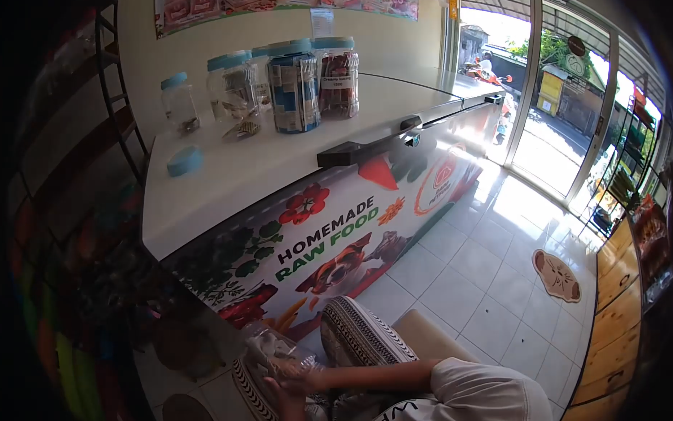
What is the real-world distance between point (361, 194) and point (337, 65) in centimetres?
33.4

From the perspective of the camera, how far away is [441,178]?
0.948 meters

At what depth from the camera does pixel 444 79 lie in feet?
6.630

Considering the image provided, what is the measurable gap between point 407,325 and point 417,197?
501mm

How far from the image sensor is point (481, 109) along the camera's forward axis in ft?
3.075

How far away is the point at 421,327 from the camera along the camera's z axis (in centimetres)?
52.4

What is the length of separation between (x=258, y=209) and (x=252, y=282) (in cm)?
19.6

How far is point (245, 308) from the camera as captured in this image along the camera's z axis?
20.02 inches

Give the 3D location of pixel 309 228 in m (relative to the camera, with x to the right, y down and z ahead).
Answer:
(-0.064, 0.042, 0.516)

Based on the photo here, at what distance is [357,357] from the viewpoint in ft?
1.472

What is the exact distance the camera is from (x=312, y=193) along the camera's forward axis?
0.463 metres

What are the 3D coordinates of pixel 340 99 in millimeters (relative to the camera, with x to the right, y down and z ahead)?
(7, -263, 481)

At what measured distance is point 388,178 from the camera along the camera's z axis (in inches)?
24.78

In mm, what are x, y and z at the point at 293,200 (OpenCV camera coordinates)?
(-86, -21, 437)

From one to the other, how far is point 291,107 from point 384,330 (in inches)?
22.24

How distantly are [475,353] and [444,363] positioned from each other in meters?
0.713

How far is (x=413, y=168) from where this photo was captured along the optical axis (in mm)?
698
